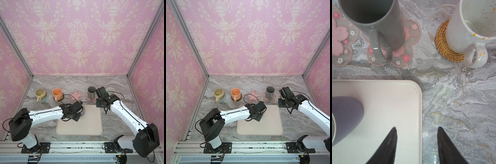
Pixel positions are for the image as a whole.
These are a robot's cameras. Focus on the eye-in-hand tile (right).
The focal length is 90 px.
Operator: How much should the hand move in the plane at right angles to the fingers to point right at the speckled cup @ column 483, row 25 in mm?
Robot: 152 millimeters right; 96 millimeters up
Operator: With respect to the TCP, which is closer, the pink flower coaster @ column 405, row 56 or the rattan coaster @ column 442, row 42?
Robot: the pink flower coaster
Operator: Lateral offset direction of the tray @ column 384, row 92 relative to the TCP: left or right?
Robot: left
Operator: Say whether the arm needs to shift left or right to align with the lavender cup @ column 348, row 110.
Robot: left
